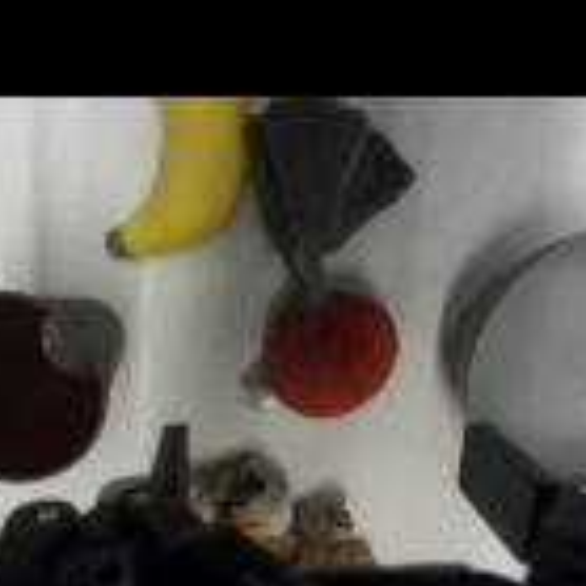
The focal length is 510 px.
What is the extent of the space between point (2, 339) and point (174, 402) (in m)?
0.122

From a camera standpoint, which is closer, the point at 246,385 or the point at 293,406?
the point at 293,406

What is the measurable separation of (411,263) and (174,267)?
0.159 m

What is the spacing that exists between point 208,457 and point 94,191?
7.89 inches

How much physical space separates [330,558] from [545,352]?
0.685 feet

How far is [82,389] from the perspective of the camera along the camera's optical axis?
32.5 cm

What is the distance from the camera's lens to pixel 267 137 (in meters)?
0.300

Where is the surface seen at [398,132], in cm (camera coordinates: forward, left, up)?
(35.3, -6.5, 10.0)

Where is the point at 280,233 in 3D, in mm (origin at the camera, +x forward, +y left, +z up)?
(313, 8, 34)

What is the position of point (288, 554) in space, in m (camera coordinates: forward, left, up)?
(0.337, 0.002, -0.183)

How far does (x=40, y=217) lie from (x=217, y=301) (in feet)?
0.423

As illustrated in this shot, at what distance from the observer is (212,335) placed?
350mm

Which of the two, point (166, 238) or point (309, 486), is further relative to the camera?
point (309, 486)

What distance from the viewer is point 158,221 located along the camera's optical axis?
0.308m

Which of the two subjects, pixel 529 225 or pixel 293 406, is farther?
pixel 529 225

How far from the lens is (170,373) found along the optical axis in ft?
1.149

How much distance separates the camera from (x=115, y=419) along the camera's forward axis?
350 millimetres

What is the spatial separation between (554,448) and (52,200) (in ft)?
1.257

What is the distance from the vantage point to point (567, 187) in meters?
0.367

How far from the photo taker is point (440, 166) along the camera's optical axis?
35.7cm

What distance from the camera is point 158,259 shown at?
1.121 feet
